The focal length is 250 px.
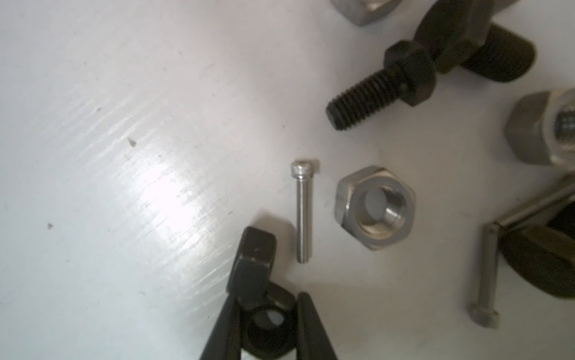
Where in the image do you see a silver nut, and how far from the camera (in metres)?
[375,206], 0.097 metres

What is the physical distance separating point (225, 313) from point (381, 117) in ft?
0.27

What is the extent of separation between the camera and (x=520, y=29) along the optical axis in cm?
9.4

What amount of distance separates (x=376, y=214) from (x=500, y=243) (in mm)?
46

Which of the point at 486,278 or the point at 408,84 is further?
the point at 486,278

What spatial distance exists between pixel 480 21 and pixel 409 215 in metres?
0.06

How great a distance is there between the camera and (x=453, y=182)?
9.9 centimetres

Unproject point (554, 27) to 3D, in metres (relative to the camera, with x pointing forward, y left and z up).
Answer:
(0.095, -0.095, 0.052)

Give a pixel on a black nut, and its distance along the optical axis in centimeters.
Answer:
(267,329), 9.6 centimeters

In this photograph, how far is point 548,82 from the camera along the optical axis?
3.83 inches

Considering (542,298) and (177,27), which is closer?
(177,27)

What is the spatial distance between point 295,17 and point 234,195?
0.06 m

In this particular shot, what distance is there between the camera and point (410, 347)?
10.6 cm

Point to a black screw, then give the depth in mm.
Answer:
(379,85), 82 mm

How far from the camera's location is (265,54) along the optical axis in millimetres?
88

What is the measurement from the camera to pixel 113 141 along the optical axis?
87 millimetres

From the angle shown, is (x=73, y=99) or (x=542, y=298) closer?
(x=73, y=99)

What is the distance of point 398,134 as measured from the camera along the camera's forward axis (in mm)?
95

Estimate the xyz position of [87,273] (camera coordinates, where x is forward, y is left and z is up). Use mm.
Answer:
(93, 76, -33)

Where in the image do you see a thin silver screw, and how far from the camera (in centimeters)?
(303, 210), 9.2 centimeters

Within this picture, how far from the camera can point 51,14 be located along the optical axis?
0.08 m
